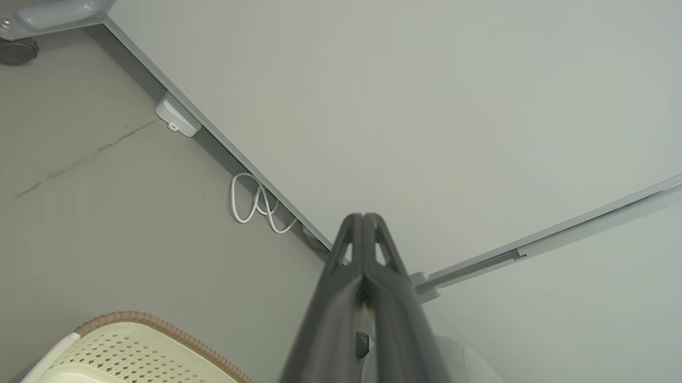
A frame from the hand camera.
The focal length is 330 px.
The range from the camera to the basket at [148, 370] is 43.3 cm.
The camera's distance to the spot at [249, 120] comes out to 73.1 cm.
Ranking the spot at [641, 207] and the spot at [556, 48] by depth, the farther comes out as the spot at [641, 207].
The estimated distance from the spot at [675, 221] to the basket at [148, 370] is 111.7 cm.
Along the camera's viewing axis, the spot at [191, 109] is 73.5 cm out.
